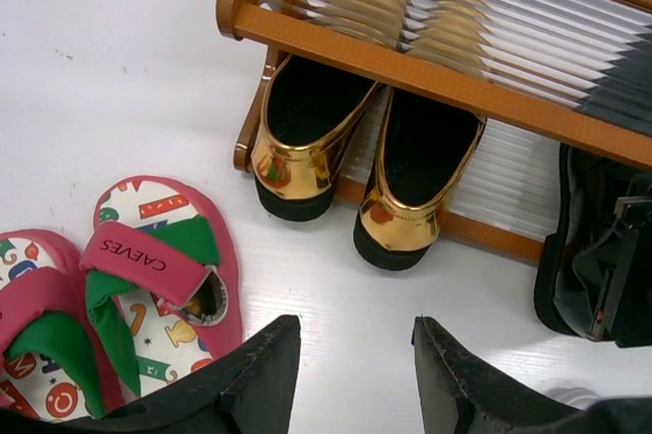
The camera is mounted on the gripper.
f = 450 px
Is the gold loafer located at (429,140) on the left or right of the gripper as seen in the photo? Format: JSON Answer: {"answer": "right"}
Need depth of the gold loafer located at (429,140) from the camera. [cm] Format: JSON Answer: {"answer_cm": 35.2}
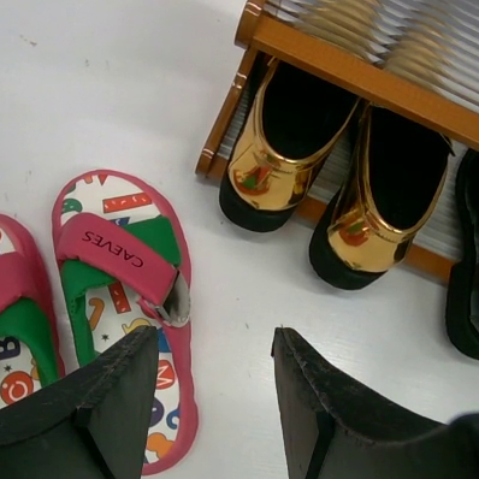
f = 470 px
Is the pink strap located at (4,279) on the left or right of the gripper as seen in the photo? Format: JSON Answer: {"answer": "left"}
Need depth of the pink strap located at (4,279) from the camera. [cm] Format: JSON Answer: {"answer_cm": 33.2}
